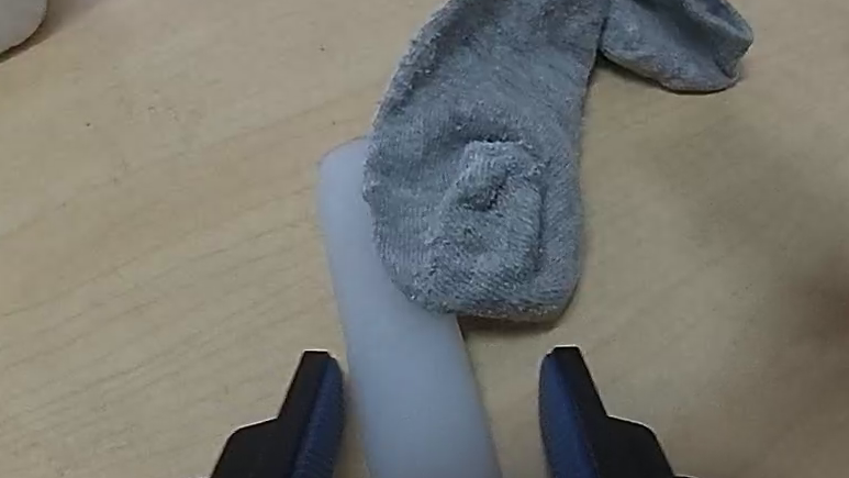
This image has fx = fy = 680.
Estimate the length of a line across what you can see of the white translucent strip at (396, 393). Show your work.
Actual span ≈ 2.2 cm
Opposite edges: (355, 405), (471, 373)
Span in pixels = √((471 − 355)² + (405 − 373)²) = 120 px
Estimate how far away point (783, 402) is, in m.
0.122
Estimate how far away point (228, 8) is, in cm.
21.4
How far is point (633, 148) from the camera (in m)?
0.168
